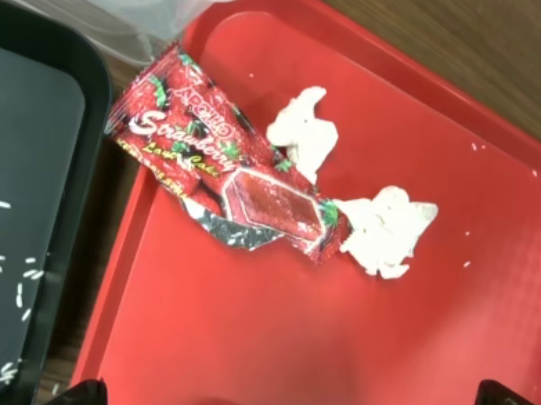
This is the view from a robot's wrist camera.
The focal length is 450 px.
Would the horizontal pixel coordinate of the centre be larger than that of the black tray at column 6, row 79?
Yes
As a diptych made by cutting this image in two, which panel shows the part of the black tray at column 6, row 79, left or right?
Left
